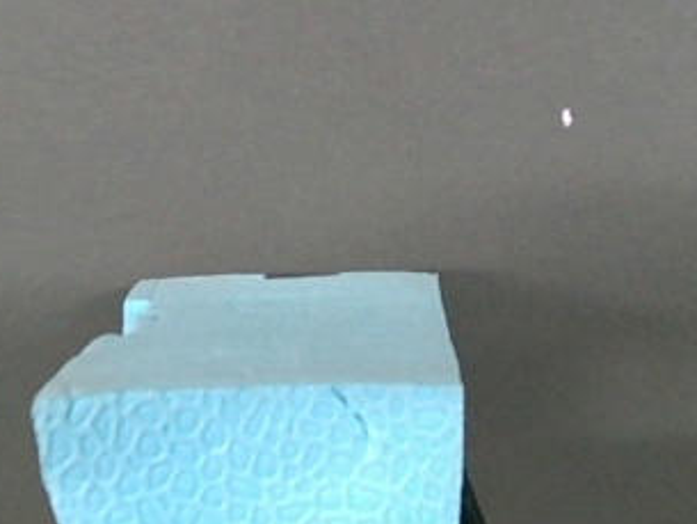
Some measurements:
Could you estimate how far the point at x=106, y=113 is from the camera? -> 0.186 m
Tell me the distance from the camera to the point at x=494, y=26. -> 0.181 m
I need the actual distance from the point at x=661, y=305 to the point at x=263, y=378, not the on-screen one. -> 0.106 m
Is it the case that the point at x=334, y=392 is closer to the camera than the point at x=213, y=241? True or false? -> True
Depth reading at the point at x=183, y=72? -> 0.184 m
